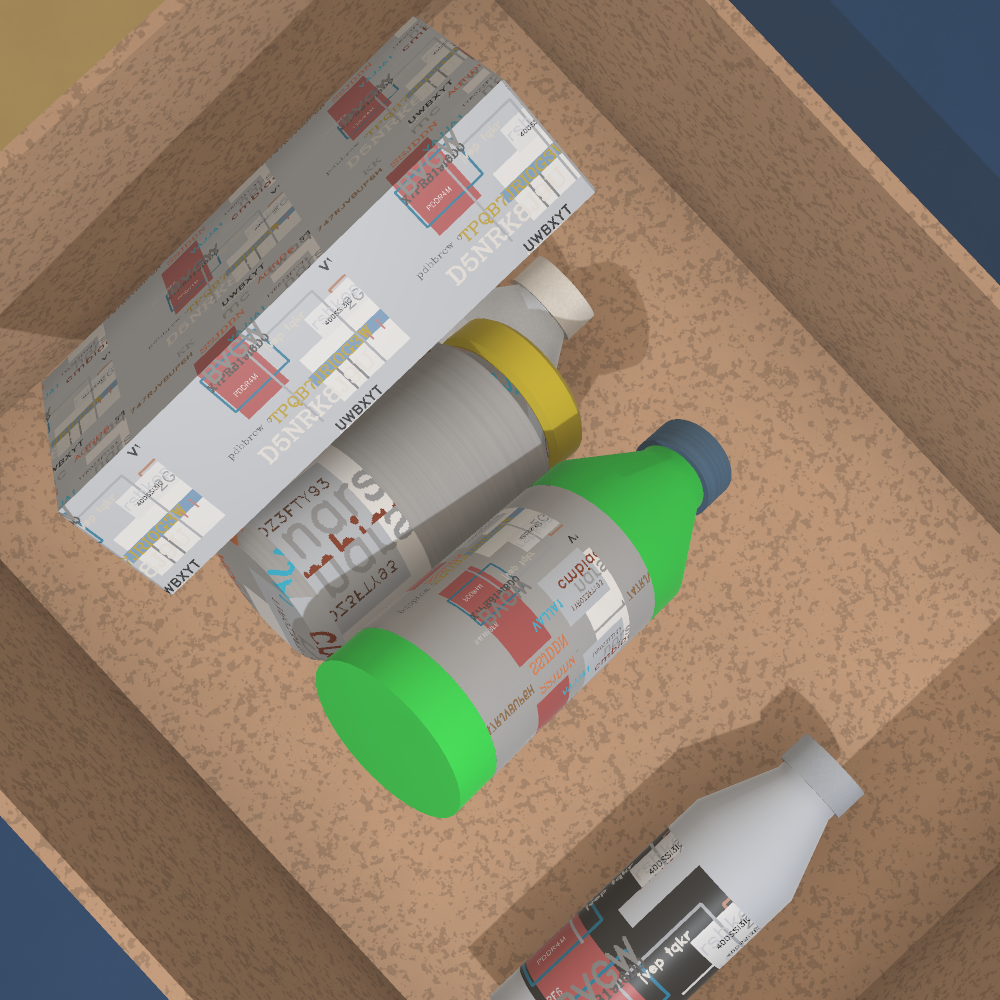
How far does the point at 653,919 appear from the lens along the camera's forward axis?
1.696 ft

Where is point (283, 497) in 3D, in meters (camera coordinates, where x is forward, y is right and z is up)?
(0.432, -0.064, 0.001)

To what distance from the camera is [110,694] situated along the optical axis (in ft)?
1.806

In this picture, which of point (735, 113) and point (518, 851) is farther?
point (518, 851)

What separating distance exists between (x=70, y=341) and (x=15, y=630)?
11.6 cm

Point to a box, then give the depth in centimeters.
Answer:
[301, 303], 39.7 centimeters

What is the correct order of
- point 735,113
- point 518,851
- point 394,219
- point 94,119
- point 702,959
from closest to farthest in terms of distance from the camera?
point 394,219, point 94,119, point 735,113, point 702,959, point 518,851

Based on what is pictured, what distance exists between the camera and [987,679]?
22.31 inches

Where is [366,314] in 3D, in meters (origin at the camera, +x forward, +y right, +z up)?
(0.405, -0.037, 0.051)

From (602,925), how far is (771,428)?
0.652ft

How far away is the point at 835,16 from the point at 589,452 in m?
0.199

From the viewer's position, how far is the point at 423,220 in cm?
39.7

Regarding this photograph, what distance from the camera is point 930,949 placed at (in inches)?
21.59

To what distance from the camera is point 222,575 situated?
1.863ft

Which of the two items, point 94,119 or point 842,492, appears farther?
point 842,492

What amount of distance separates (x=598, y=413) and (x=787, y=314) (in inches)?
3.29

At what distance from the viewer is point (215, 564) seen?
1.863ft

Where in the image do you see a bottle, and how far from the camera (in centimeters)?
(694, 889), 51.6 centimeters

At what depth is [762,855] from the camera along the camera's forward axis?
0.517 m
